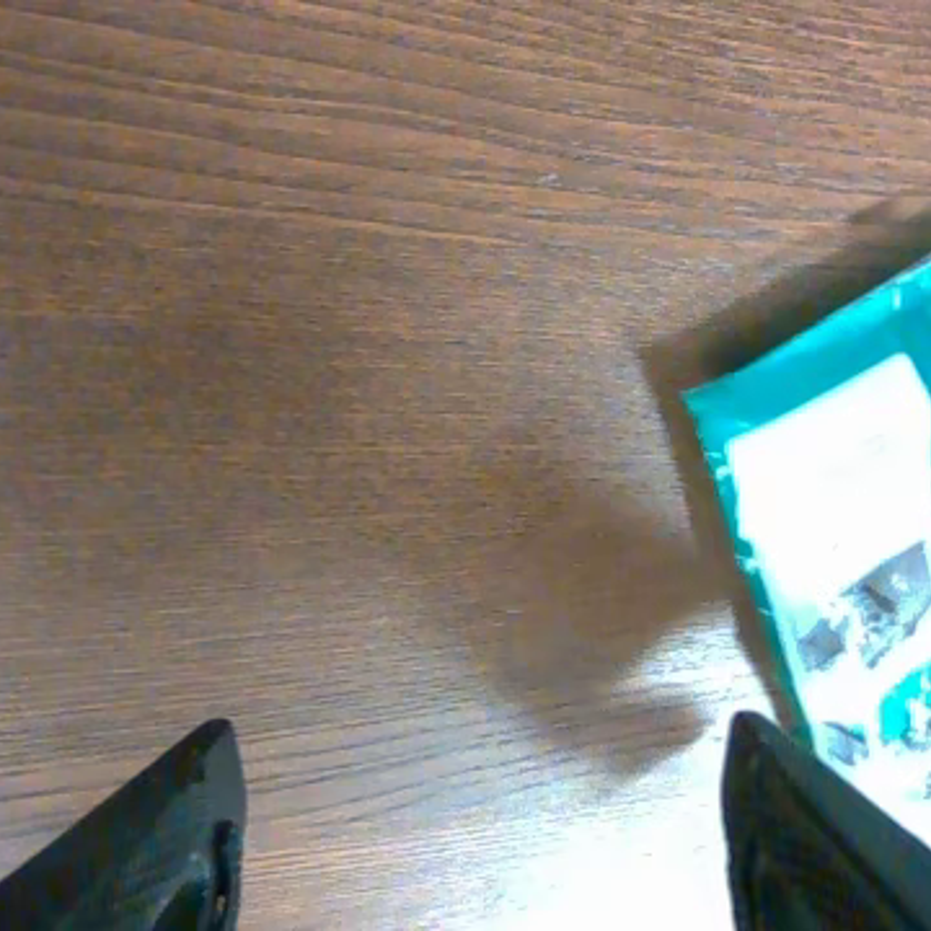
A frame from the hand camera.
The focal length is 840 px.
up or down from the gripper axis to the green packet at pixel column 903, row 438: down
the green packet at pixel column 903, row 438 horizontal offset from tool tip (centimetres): right: 12
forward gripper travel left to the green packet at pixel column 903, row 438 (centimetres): 15
